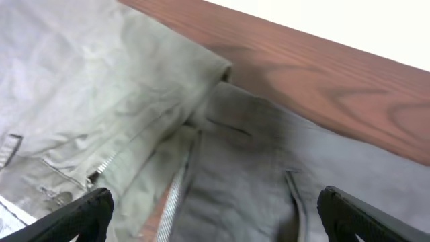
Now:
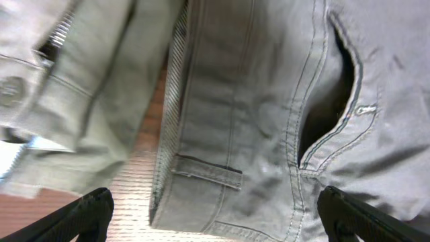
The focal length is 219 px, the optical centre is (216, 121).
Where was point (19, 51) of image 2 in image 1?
[75, 174]
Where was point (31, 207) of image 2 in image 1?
out of view
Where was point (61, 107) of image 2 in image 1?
hidden
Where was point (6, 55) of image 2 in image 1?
[67, 176]
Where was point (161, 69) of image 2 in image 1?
[165, 189]
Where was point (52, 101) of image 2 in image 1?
hidden
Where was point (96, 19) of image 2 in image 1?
[129, 157]
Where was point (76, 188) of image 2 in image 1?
out of view
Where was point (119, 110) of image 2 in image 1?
[126, 219]
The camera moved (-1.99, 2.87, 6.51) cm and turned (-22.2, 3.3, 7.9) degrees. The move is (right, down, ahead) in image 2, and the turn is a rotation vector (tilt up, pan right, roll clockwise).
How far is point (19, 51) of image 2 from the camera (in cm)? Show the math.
In image 1: (75, 174)
Lens distortion: small
With the camera's turn undone = (75, 174) rotated by (22.2, -3.3, -7.9) degrees = (65, 108)
Parallax in y = 108 − 51 = 57 px
Pixels from centre = 108 − 121 = -13 px
Depth = (focal length × move down − pixels from centre × move ahead) ÷ parallax = (219 × 2.87 − (-13) × 6.51) ÷ 57 = (628.53 − (-84.63)) ÷ 57 = 713.16 ÷ 57 = 12.5 cm
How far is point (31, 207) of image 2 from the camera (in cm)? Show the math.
In image 1: out of view, so can't triangulate
Depth by eye ≈ 16.2 cm
